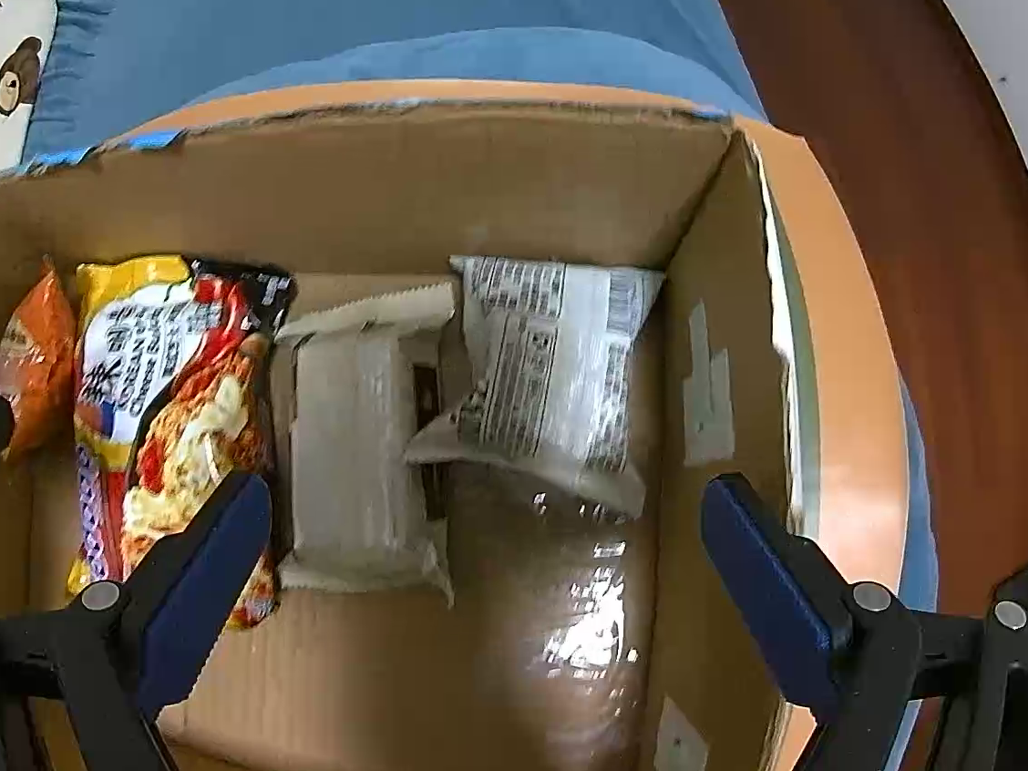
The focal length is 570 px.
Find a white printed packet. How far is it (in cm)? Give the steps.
Pixel: (550, 332)
Edge pixels: (526, 471), (574, 265)
Apparent size = sqrt((574 - 526)**2 + (471 - 265)**2) = 212 px
Actual size ~ 7.0 cm
Depth = focal length * actual size / apparent size = 570 * 7.0 / 212 = 18.8 cm
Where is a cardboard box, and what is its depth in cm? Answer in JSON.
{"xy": [368, 188], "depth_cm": 16.3}
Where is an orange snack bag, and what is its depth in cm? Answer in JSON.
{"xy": [34, 356], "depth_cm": 18.6}
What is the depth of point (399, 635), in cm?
18.9
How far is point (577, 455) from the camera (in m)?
0.18
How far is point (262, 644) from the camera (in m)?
0.19
